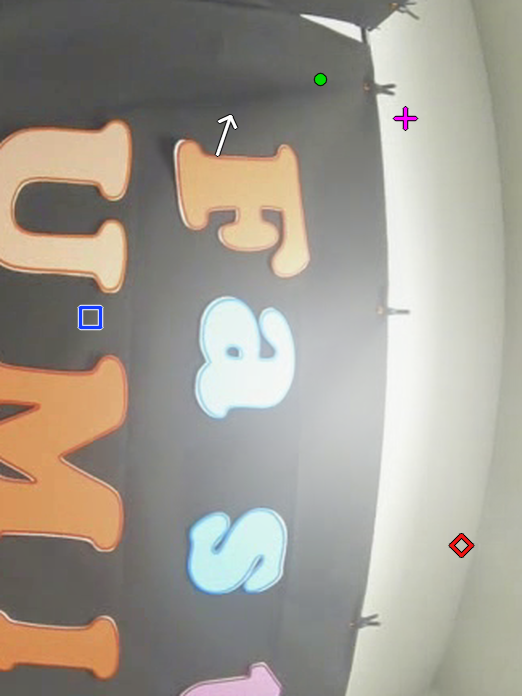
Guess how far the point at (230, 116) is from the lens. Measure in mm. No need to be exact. 932
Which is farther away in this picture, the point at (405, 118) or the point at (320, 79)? point at (405, 118)
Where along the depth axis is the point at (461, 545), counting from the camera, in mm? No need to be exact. 2100
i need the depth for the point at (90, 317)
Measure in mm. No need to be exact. 805
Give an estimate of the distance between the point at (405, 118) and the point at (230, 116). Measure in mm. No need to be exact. 1254
